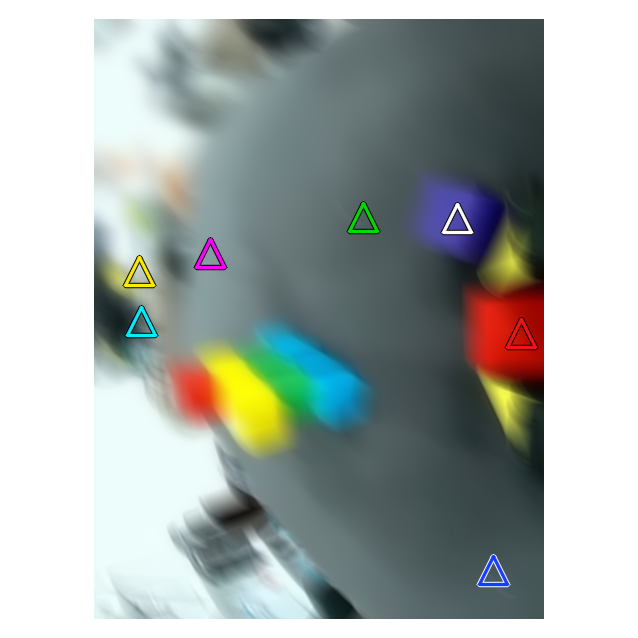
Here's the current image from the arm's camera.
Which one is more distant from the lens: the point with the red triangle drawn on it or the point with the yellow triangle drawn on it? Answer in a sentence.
Between the point with the yellow triangle drawn on it and the point with the red triangle drawn on it, the one that lies farther from the camera is the point with the yellow triangle drawn on it.
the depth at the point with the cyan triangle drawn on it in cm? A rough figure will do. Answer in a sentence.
The distance from the camera to the point with the cyan triangle drawn on it comes out to 227 cm.
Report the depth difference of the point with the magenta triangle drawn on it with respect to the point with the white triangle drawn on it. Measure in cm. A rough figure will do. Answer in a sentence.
The range offset of the point with the magenta triangle drawn on it beyond the point with the white triangle drawn on it is 40 cm.
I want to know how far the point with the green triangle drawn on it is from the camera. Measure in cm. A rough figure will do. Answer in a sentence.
The distance from the camera to the point with the green triangle drawn on it comes out to 21 cm.
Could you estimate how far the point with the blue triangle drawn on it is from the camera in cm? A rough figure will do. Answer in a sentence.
From the lens, the point with the blue triangle drawn on it is about 13 cm away.
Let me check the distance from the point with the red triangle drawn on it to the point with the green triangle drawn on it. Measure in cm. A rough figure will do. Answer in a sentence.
Measured in 3D, the distance from the point with the red triangle drawn on it to the point with the green triangle drawn on it is 14 cm.
